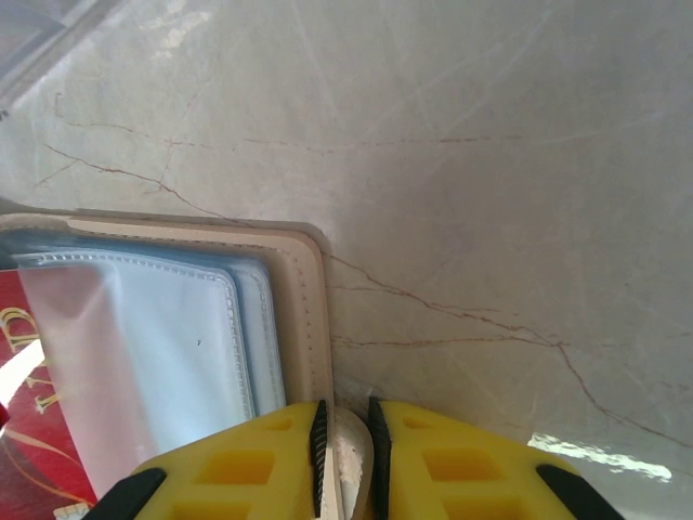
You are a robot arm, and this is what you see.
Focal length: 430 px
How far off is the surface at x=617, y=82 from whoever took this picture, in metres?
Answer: The surface at x=617, y=82 sits about 0.053 m away.
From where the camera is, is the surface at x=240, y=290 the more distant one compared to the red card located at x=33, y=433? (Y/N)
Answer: N
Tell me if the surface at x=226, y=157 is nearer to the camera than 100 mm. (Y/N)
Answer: Y
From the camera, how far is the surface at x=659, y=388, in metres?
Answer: It's about 0.069 m away.
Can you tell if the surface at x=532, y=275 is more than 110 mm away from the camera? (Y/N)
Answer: N
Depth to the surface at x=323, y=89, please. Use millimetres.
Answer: The depth is 64 mm.
